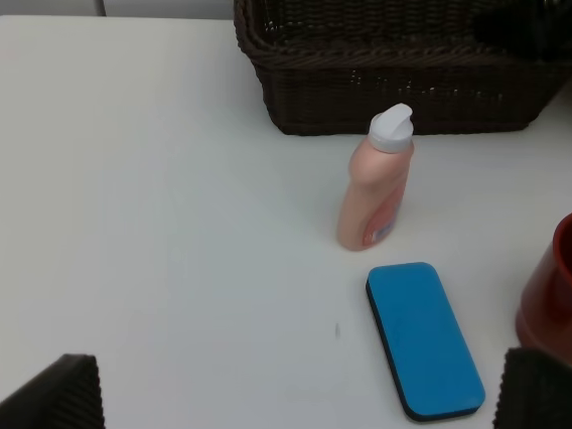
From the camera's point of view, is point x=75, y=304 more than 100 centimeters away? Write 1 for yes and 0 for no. 0
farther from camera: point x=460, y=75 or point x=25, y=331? point x=460, y=75
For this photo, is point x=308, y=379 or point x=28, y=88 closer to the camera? point x=308, y=379
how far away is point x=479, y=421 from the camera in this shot 38.4 centimeters
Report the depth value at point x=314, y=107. 51.1 centimeters
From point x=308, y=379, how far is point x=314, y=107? 22.8 centimeters
